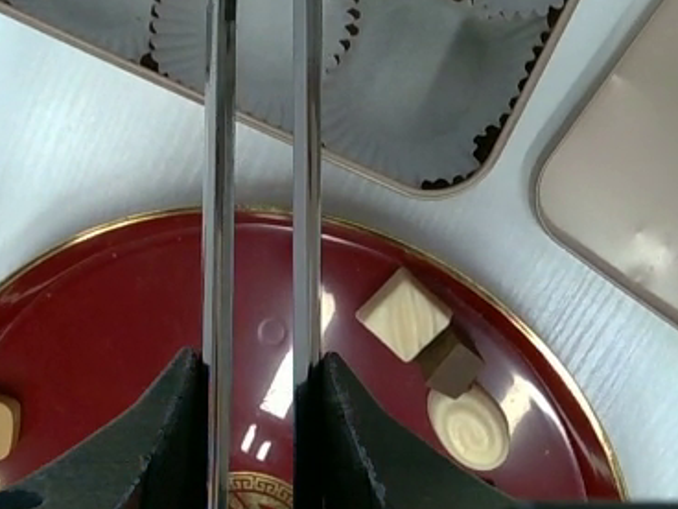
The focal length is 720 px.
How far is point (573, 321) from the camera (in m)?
0.273
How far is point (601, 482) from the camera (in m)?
0.267
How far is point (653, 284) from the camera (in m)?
0.263
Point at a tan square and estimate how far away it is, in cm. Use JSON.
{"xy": [404, 314], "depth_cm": 26.4}
